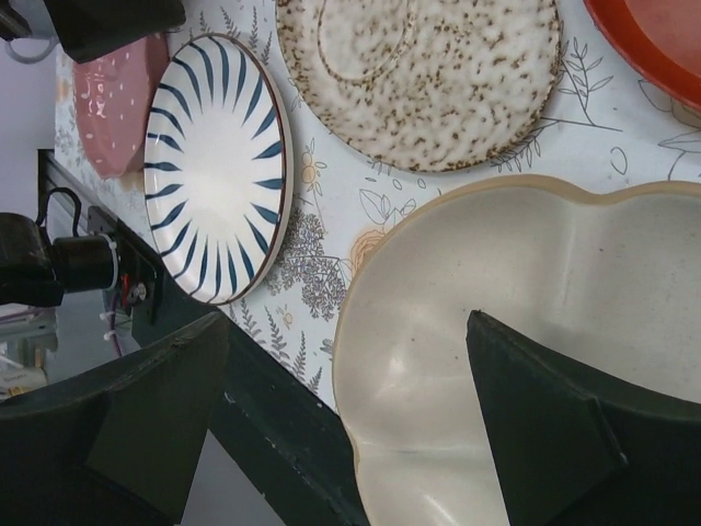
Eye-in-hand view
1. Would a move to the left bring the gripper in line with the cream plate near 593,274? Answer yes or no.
No
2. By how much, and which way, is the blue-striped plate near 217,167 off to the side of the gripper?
Left by 10.4cm
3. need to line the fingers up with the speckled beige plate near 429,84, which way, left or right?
Right
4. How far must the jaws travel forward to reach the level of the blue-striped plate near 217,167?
19.5cm
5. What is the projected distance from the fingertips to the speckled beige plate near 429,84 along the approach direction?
12.2cm
